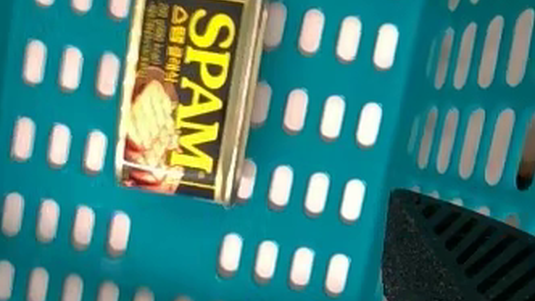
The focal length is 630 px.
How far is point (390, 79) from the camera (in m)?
0.303
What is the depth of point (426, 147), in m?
0.274
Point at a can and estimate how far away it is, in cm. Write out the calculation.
Pixel: (199, 18)
Endpoints: (126, 71), (253, 89)
Size in the image = sqrt((253 - 126)**2 + (89 - 71)**2) = 128 px
Physical size ~ 5.2 cm
Depth = focal length * physical size / size in the image = 630 * 5.2 / 128 = 25.6 cm
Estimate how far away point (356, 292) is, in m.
0.316
